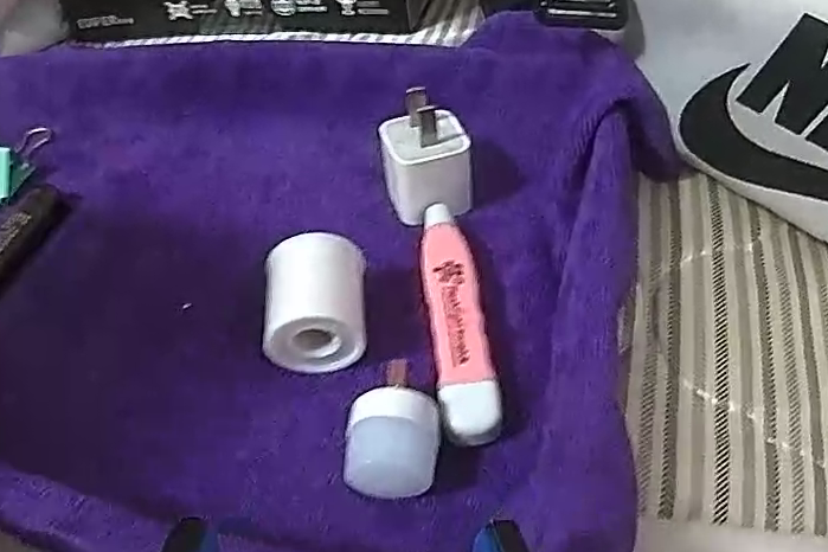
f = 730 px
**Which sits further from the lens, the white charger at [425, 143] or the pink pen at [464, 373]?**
white charger

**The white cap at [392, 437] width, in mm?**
23

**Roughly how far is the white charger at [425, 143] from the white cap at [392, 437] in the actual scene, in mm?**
106

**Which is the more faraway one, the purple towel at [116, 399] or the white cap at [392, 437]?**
purple towel

